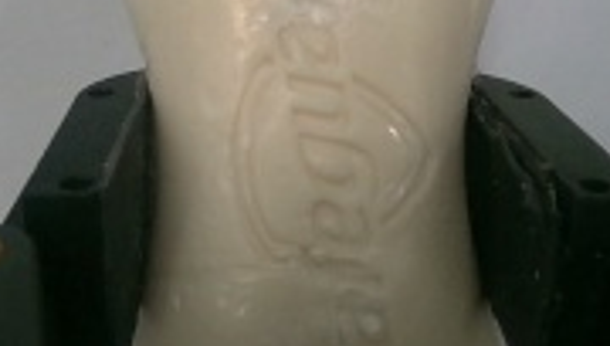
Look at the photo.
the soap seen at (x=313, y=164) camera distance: 0.08 m
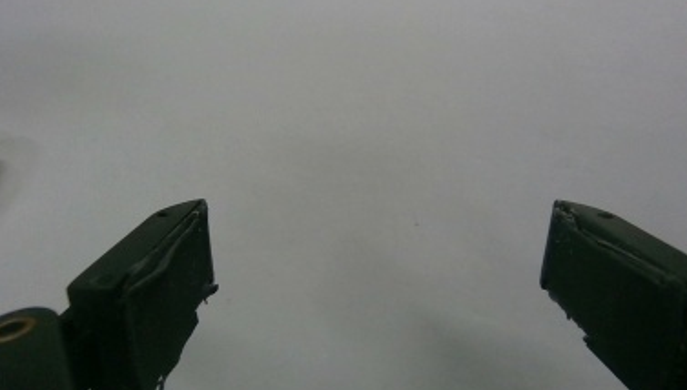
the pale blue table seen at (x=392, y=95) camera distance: 0.20 m
